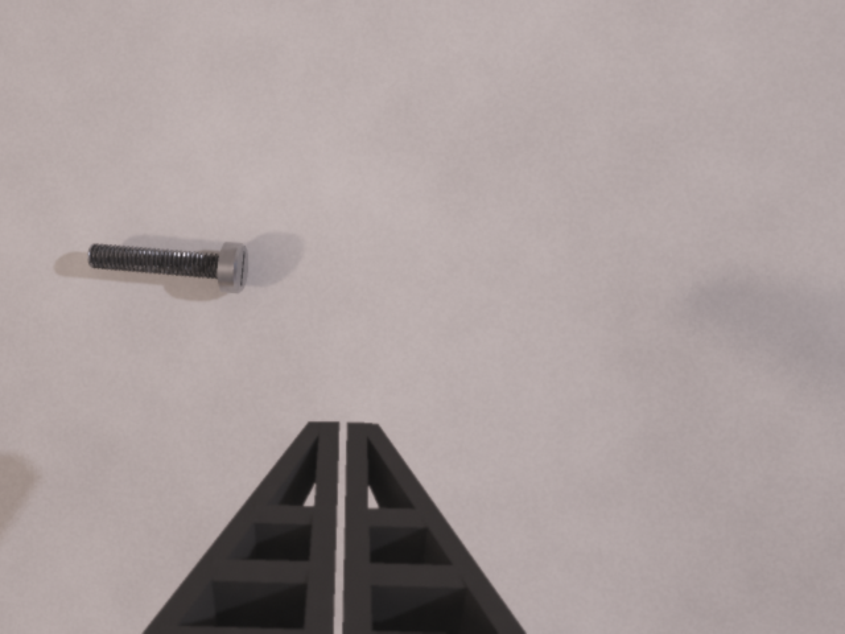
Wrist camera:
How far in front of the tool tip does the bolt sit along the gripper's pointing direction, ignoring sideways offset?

About 5.2 centimeters along the axis.

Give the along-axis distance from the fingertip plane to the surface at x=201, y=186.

Approximately 6.6 centimeters.

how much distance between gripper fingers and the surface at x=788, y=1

Distance is 11.5 centimeters.

